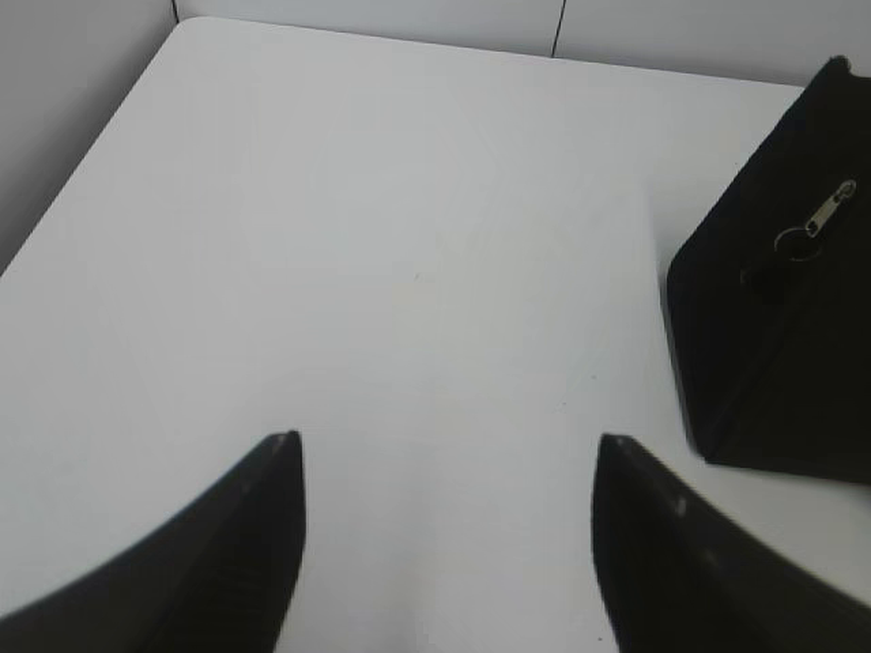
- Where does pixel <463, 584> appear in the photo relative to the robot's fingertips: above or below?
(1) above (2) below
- (2) below
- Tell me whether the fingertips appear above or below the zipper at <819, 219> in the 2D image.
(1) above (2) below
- (2) below
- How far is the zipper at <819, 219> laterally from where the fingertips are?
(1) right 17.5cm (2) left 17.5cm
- (1) right 17.5cm
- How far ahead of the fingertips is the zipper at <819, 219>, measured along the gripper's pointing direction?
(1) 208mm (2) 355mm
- (1) 208mm
